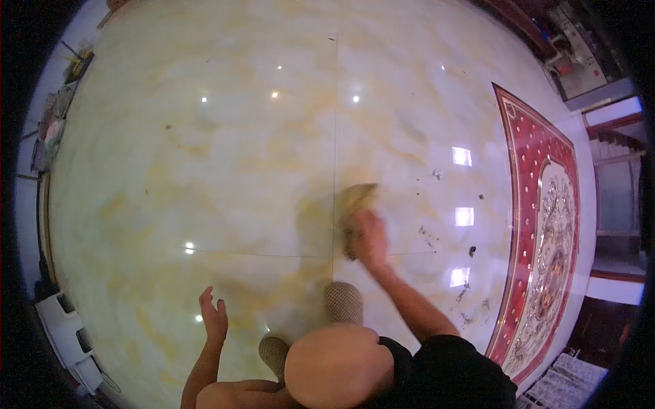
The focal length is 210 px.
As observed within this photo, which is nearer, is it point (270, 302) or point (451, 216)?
point (270, 302)

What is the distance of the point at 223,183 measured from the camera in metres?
0.544

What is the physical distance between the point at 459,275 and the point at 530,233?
56.5 cm

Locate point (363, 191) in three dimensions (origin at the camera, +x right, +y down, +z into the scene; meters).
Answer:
(0.069, -0.027, 0.507)

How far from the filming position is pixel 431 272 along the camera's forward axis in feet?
2.017

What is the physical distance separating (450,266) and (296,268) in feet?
1.688

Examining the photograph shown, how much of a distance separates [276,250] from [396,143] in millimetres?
486

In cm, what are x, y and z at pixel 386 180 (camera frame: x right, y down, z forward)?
(15.2, -6.8, 61.2)

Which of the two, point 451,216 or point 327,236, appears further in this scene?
point 451,216

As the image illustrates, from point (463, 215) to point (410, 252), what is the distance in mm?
241

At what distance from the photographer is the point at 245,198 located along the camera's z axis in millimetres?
557

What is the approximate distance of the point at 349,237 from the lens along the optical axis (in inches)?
18.30

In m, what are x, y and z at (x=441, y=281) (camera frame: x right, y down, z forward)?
(0.363, 0.271, 0.615)

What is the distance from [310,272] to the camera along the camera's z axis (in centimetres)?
54.8

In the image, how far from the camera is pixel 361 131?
610mm

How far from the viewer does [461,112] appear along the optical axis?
66.7 centimetres

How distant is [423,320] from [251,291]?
461 mm

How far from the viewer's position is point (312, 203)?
56.2cm

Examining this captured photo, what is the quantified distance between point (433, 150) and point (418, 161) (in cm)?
8.1

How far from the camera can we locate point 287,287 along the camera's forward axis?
1.764 feet
